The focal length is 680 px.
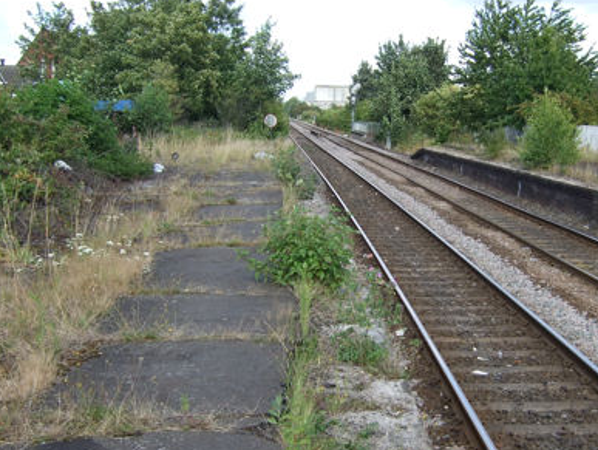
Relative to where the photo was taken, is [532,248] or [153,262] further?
[532,248]

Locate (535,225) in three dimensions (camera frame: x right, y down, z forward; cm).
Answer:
(486, 0, 1368)

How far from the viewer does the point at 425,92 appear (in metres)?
45.3

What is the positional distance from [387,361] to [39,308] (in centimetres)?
302

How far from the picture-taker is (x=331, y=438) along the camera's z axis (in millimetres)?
4475

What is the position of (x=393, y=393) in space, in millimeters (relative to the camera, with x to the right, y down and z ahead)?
(764, 1363, 5432)

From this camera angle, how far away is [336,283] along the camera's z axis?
7973 millimetres

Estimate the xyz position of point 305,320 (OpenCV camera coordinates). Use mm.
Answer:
(63, 917, 6482)

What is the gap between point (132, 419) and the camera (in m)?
4.38

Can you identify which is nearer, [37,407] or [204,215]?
[37,407]

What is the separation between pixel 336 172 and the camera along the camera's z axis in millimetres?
25015

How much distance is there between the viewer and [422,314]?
24.8 feet

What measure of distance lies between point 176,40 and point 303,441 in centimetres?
3148

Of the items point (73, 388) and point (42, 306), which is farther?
point (42, 306)

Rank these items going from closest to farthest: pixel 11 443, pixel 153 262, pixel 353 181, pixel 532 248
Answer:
1. pixel 11 443
2. pixel 153 262
3. pixel 532 248
4. pixel 353 181

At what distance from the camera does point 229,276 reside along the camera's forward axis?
8.36 meters

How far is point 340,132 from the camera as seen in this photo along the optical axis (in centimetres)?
7117

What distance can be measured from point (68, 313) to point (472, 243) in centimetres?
753

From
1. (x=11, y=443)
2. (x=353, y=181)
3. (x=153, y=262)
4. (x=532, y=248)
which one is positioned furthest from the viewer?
(x=353, y=181)

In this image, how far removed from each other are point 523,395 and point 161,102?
20.1 meters

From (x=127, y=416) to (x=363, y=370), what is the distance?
2276 mm

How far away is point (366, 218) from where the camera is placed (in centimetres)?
1438

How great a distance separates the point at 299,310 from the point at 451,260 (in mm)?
4090
